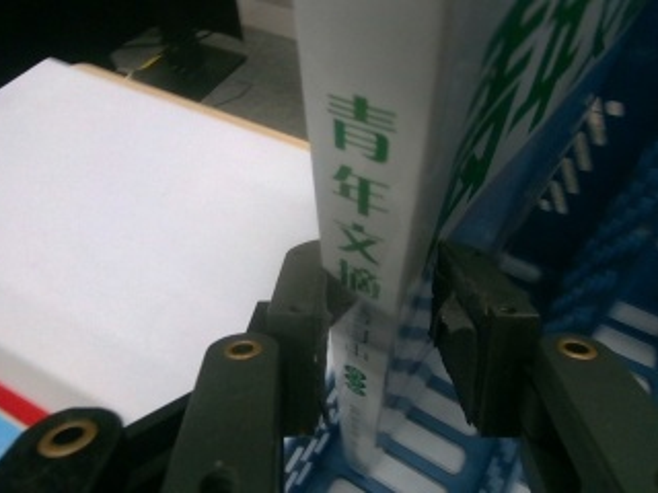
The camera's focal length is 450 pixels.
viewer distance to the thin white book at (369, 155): 2.5 inches.
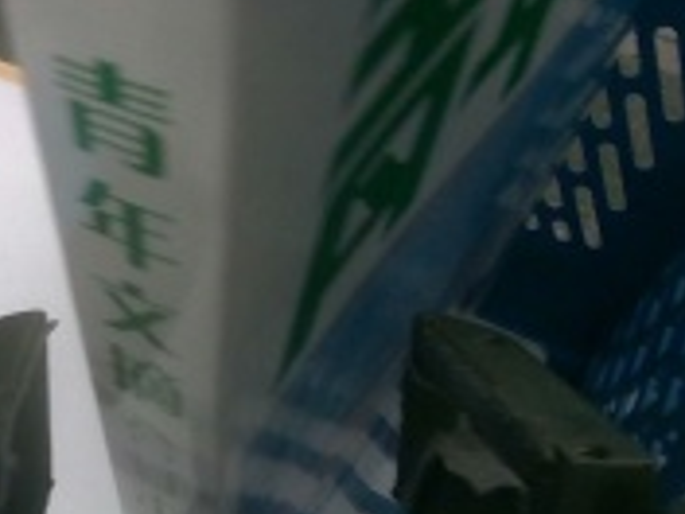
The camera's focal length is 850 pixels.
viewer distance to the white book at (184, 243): 2.3 inches.
